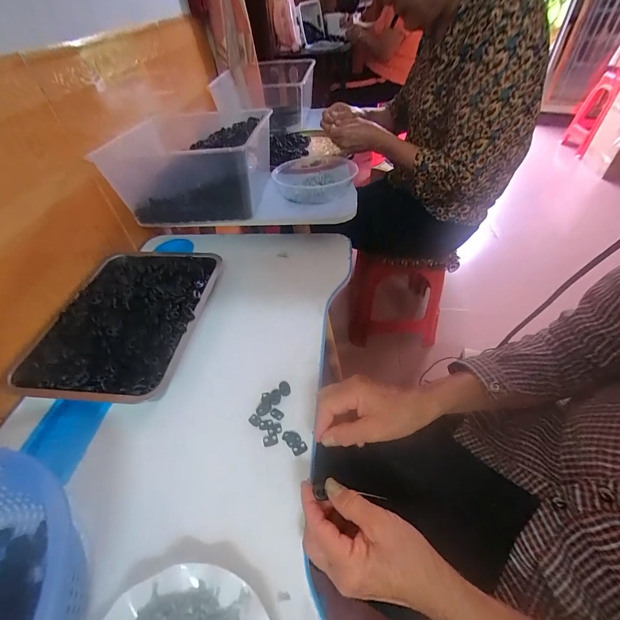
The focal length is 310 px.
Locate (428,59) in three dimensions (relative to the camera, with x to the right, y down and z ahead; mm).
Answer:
(283, -599, 738)

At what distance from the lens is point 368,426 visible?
331mm

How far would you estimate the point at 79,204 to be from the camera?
1.857 ft

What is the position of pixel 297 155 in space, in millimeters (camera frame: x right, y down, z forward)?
(-37, -446, 892)

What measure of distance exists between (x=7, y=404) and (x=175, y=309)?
0.25 meters

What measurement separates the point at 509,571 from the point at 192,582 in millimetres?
319

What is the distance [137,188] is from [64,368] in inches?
13.75

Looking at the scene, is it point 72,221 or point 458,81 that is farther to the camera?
point 458,81

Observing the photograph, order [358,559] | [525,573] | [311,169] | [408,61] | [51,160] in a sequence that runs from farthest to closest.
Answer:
[408,61] → [311,169] → [51,160] → [525,573] → [358,559]

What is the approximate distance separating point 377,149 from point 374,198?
0.426 ft

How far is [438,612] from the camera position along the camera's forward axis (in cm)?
24.6

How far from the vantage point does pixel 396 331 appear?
1204 mm

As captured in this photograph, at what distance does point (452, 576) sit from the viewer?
0.26m

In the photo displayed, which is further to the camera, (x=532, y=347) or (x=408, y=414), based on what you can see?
(x=532, y=347)

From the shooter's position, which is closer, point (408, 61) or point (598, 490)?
point (598, 490)

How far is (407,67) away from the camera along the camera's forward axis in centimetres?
220.8

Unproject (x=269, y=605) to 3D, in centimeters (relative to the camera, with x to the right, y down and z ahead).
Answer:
(-3.8, 27.4, 28.6)

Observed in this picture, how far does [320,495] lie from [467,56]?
0.79 metres

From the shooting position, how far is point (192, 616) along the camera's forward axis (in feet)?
0.88

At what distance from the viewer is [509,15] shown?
54.3 centimetres

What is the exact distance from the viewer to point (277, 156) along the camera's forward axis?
0.84m

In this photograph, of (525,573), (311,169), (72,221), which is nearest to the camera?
(525,573)

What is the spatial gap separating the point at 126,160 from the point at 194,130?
0.34 metres
